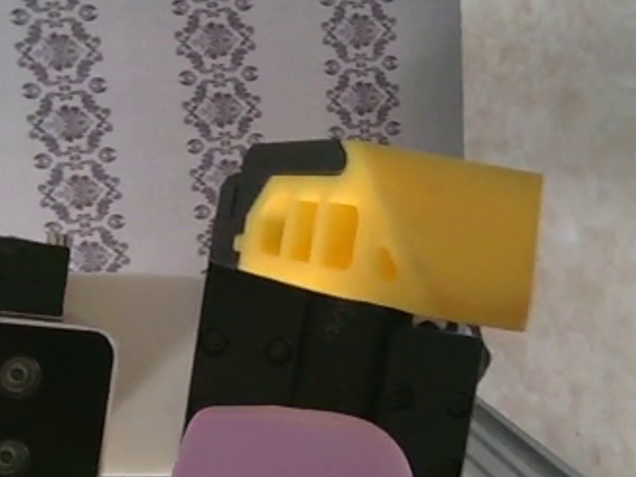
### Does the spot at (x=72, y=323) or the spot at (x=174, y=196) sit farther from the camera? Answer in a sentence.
Of the spot at (x=72, y=323) and the spot at (x=174, y=196), the more remote from the camera is the spot at (x=174, y=196).

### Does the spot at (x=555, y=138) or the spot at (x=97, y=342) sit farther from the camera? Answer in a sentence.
Of the spot at (x=555, y=138) and the spot at (x=97, y=342), the more remote from the camera is the spot at (x=555, y=138).

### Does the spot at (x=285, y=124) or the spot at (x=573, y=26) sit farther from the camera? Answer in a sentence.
Of the spot at (x=285, y=124) and the spot at (x=573, y=26), the more remote from the camera is the spot at (x=285, y=124).

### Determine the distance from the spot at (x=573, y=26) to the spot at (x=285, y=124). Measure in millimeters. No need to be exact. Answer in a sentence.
From the spot at (x=573, y=26) to the spot at (x=285, y=124) it is 283mm.

